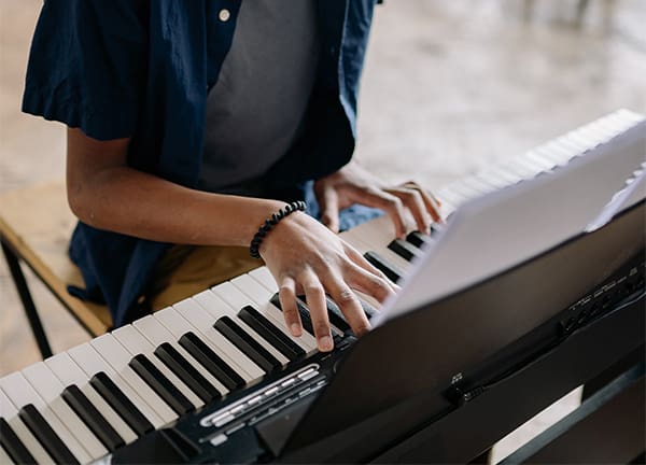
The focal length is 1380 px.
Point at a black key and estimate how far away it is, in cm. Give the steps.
Position in the image: (93, 418)
Endpoints: (66, 388), (118, 447)
Span in the image = √((118 - 66)² + (447 - 388)²) = 79 px
Physical span ≈ 6.8 cm
Distance from the camera = focal length · physical span / span in the image = 1380 · 6.8 / 79 = 118.8 cm
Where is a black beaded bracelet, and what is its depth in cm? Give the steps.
Position in the image: (271, 224)
Endpoints: (249, 253), (299, 200)
Span in the image = √((299 - 249)² + (253 - 200)²) = 73 px
Physical span ≈ 7.1 cm
Distance from the camera = focal length · physical span / span in the image = 1380 · 7.1 / 73 = 134.2 cm
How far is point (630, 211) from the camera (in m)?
1.141
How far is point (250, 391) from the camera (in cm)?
120.4
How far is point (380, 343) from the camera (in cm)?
105.6
